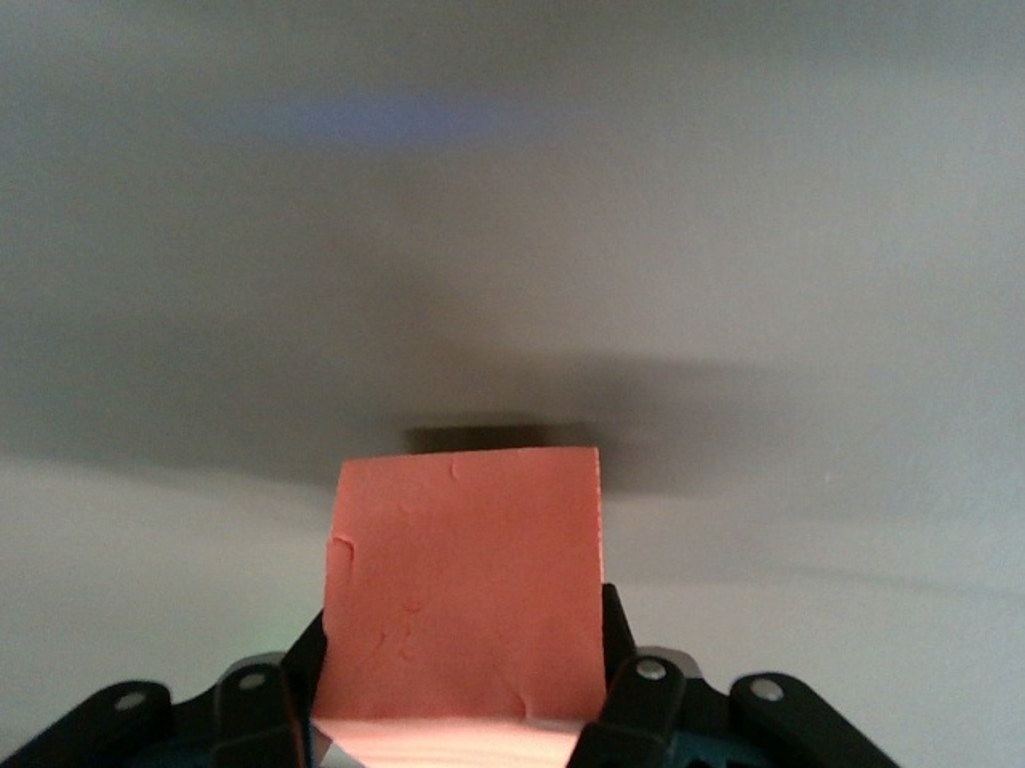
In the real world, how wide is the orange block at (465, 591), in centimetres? A gripper closing on the orange block at (465, 591) needs an opening of about 5.9 cm.
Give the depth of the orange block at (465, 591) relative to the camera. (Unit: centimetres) The orange block at (465, 591) is at a depth of 13.2 cm.
